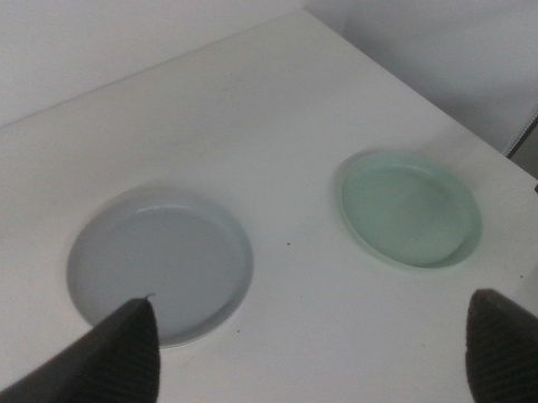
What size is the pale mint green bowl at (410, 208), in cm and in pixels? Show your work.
True span: about 17.9 cm
Edge pixels: (342, 209), (478, 209)
Span in pixels = 478 - 342 = 136 px
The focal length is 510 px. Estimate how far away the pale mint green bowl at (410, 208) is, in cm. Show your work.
Distance = focal length * true span / span in pixels = 510 * 17.9 / 136 = 67.1 cm
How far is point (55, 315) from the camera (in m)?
0.496
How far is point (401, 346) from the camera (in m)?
0.539
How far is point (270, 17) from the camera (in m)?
0.855
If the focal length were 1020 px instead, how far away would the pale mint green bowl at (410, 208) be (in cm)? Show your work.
Distance = focal length * true span / span in pixels = 1020 * 17.9 / 136 = 134.2 cm
